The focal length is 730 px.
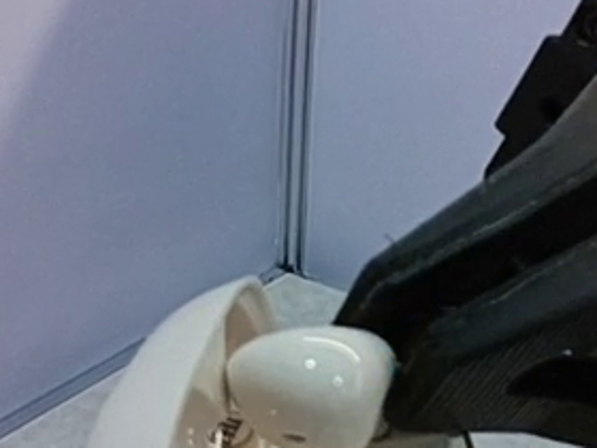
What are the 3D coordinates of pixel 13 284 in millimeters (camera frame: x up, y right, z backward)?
(-60, -292, -705)

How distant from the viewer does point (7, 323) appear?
0.708m

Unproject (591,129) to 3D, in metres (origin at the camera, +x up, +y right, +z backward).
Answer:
(0.014, 0.041, -0.097)

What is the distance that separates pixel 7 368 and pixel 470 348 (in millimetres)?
729

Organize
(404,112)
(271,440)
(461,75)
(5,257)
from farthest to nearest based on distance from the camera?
(404,112)
(461,75)
(5,257)
(271,440)

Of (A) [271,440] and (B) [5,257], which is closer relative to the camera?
(A) [271,440]

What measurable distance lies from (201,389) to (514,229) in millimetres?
44

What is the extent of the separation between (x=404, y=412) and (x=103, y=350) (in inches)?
31.68

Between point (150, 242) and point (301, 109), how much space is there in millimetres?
312

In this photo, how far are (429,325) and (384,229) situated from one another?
3.076 feet

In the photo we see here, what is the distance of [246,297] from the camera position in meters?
0.087

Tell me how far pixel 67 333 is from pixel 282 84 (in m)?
0.458

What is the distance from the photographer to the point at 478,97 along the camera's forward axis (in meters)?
0.882

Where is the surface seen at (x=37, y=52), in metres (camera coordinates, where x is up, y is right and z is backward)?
(0.166, -0.254, -0.663)

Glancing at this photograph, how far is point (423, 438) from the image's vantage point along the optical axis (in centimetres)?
8.6

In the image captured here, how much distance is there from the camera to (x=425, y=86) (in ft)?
3.023

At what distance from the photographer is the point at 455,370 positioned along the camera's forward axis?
0.080 metres

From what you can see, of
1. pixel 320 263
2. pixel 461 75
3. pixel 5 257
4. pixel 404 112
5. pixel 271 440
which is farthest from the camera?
pixel 320 263

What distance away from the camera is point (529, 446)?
2.277 ft

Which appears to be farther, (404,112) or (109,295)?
(404,112)

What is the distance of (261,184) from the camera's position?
3.374 feet

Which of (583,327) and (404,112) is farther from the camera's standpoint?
(404,112)

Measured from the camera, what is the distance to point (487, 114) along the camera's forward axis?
88.0cm
